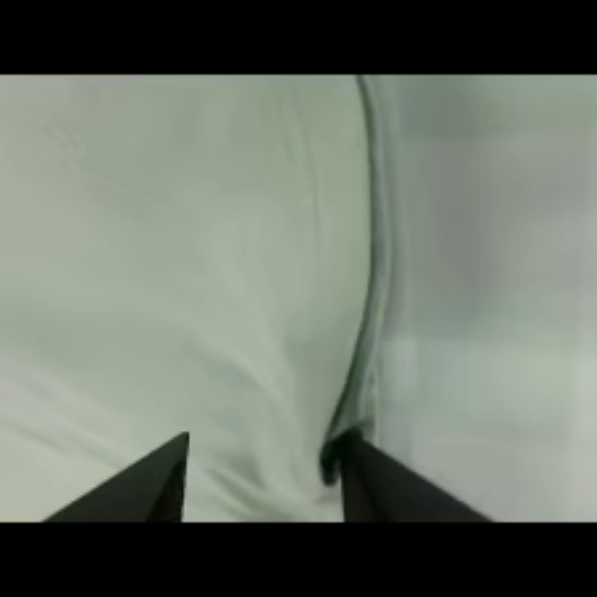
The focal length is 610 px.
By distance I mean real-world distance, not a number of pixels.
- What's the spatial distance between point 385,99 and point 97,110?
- About 0.10 m
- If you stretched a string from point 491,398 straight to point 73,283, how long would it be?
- About 0.16 m
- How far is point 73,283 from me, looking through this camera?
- About 0.24 m
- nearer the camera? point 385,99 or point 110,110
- Point 385,99
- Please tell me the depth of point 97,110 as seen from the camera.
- About 0.20 m
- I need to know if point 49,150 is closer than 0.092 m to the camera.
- No
